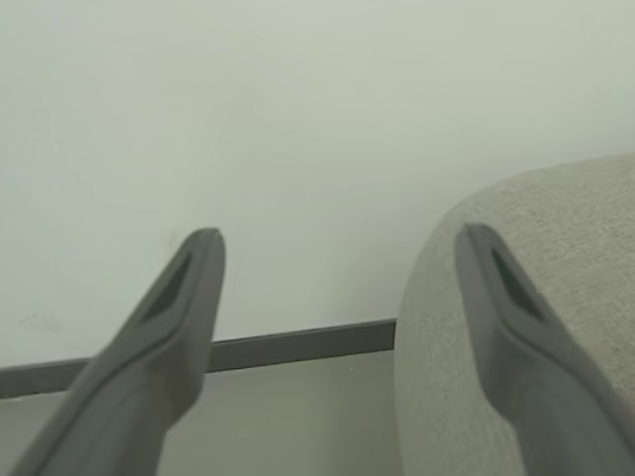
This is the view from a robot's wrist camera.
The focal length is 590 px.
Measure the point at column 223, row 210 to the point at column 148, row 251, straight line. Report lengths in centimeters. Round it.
9 cm

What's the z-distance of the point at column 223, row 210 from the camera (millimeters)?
576 mm

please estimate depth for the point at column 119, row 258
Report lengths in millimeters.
601 mm

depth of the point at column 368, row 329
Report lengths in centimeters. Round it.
67 cm

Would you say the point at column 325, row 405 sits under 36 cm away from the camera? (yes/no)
no

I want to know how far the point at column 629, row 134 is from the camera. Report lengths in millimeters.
545 mm

